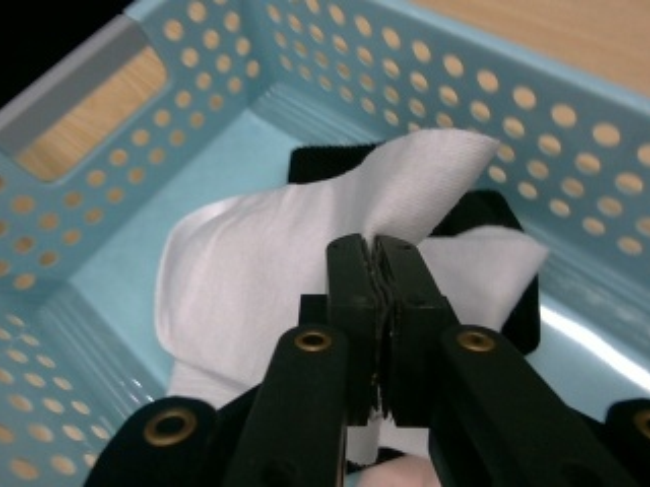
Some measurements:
Is the black cloth at (x=326, y=159) nearer the camera than the white cloth at (x=254, y=252) is? Yes or no?
No.
Along the viewing direction, how far away is the spot at (x=112, y=398) in inches? No need to be exact. Tell me briefly.
The camera depth at the spot at (x=112, y=398) is 8 inches.
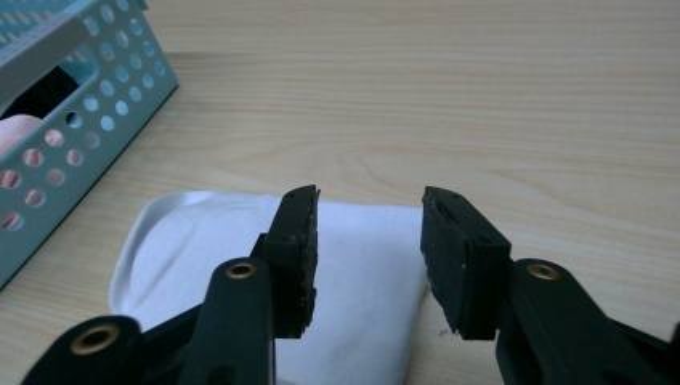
Is the spot at (x=201, y=156) nearer the camera than the white sock at (x=353, y=295) is? Yes or no?
No.
Along the viewing direction, how far away is the spot at (x=385, y=90) in inches? No need to be exact. Tell me briefly.
The camera depth at the spot at (x=385, y=90) is 9 inches.
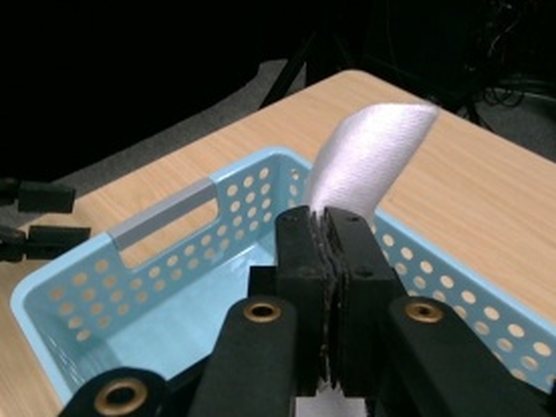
Is the basket at (x=154, y=307) nearer the camera than the white cloth at (x=369, y=156) is? Yes or no?
No.
Along the viewing direction, how far away is the spot at (x=77, y=303) in inches? No need to be exact. Tell me briefly.
The camera depth at the spot at (x=77, y=303) is 11 inches.
